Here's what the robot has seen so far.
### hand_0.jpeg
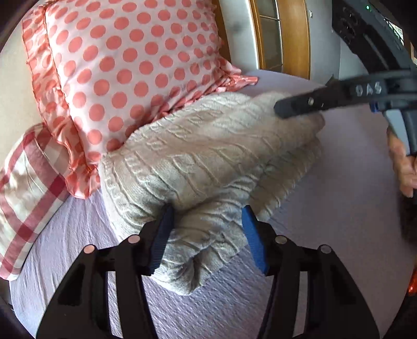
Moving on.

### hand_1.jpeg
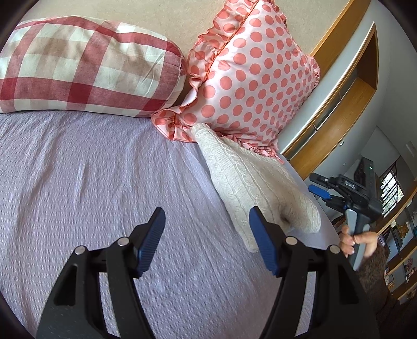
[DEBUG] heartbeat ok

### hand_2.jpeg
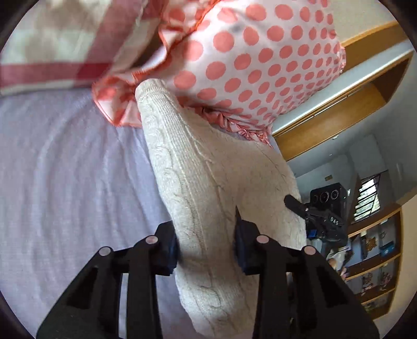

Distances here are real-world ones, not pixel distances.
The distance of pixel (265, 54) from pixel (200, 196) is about 0.21 m.
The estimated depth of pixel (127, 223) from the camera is 0.12 m.
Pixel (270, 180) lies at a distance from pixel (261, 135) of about 0.32 m.
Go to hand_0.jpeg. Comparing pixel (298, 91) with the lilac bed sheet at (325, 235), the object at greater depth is pixel (298, 91).
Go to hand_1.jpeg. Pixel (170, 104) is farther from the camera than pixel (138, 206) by 0.12 m.
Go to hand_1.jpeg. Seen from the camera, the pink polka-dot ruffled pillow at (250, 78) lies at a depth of 0.30 m.
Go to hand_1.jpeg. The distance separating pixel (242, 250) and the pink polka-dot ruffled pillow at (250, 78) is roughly 0.33 m.
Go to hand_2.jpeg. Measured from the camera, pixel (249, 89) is 0.23 m away.
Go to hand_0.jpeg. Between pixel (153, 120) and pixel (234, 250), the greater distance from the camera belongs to pixel (153, 120).
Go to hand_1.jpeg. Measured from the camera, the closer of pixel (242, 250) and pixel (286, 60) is pixel (242, 250).
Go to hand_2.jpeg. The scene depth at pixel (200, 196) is 0.10 m.
